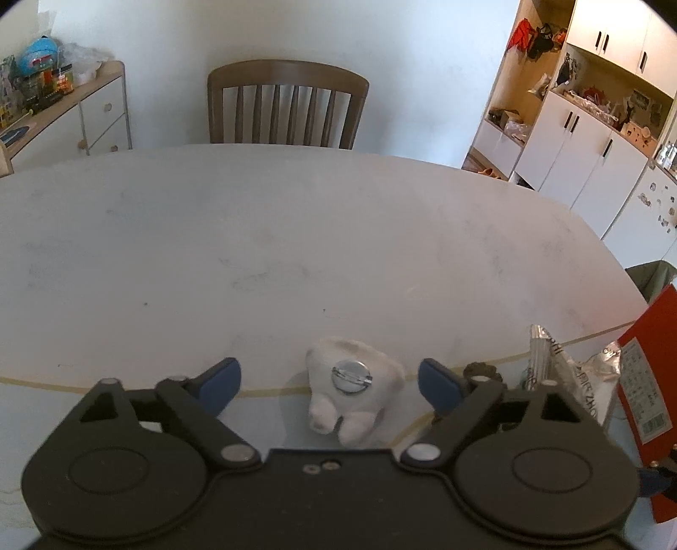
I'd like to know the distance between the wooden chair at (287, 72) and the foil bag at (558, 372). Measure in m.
The distance is about 0.903 m.
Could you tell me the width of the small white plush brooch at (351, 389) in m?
It's about 0.044 m across.
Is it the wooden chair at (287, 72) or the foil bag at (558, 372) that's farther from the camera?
I think the wooden chair.
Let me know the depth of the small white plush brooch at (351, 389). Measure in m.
About 0.150 m.
